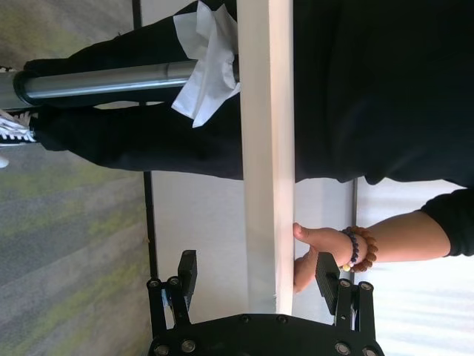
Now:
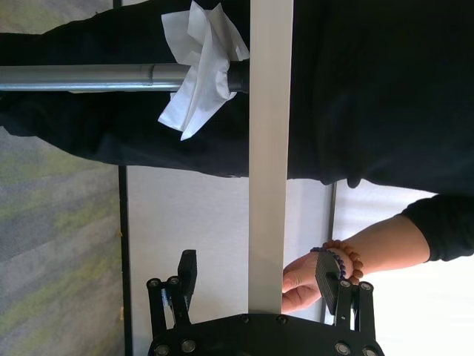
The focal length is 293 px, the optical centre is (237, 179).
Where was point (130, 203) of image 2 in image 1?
[156, 210]
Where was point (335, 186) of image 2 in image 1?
[356, 185]
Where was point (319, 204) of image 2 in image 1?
[341, 204]
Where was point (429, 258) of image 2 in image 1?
[450, 252]
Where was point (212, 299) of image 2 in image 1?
[238, 302]
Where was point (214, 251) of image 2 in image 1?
[238, 255]
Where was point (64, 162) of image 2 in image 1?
[94, 173]
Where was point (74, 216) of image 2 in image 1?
[104, 224]
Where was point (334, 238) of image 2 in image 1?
hidden
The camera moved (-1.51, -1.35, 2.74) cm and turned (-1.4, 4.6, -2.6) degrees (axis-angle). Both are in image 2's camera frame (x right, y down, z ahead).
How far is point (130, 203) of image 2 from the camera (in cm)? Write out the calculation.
In image 1: (156, 210)
Lens distortion: small
Without the rotation = (156, 210) rotated by (1.4, -4.6, 2.6) degrees = (129, 199)
Disparity in y = 199 − 203 = -4 px, too small to triangulate
Depth by eye ≈ 140.6 cm
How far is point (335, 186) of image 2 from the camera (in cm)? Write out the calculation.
In image 1: (356, 185)
Lens distortion: small
Without the rotation = (356, 185) rotated by (1.4, -4.6, 2.6) degrees = (329, 182)
Disparity in x = 329 − 335 = -6 px, too small to triangulate
Depth by eye ≈ 120.5 cm
